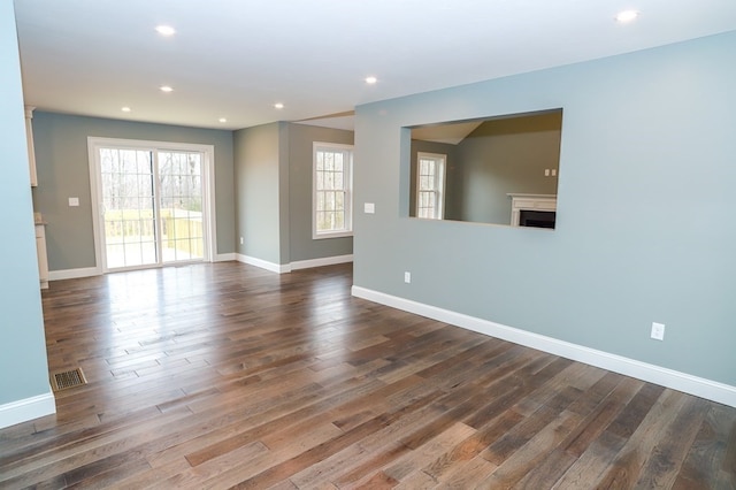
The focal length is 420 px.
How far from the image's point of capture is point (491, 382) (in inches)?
125

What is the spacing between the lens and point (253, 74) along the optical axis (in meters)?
3.87

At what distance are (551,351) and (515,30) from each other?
2.61 meters

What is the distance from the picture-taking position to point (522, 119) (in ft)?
24.5

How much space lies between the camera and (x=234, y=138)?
25.8 feet

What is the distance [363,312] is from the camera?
488 centimetres

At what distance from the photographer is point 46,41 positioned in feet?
9.96

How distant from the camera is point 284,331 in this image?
4207 millimetres

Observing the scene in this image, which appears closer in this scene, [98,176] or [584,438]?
[584,438]

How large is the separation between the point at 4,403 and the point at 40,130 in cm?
514

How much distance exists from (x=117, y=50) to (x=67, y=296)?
3.61 meters

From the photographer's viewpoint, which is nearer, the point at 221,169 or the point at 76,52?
the point at 76,52

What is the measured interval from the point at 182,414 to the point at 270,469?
2.79 ft

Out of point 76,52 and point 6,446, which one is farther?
point 76,52

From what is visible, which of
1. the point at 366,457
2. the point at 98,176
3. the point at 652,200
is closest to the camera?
the point at 366,457

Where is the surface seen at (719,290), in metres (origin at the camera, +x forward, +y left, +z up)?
(2.89, -2.40, -0.31)

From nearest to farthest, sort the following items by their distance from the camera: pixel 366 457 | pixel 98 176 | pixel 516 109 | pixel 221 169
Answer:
pixel 366 457
pixel 516 109
pixel 98 176
pixel 221 169

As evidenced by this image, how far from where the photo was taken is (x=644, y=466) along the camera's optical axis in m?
2.25

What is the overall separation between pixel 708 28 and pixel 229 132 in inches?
278

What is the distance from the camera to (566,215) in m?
3.57

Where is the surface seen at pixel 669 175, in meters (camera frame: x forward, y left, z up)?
(3.03, -2.16, 0.50)

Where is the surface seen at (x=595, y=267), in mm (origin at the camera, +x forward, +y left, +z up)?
(3436, -1842, -182)

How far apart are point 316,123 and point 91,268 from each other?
4.25m
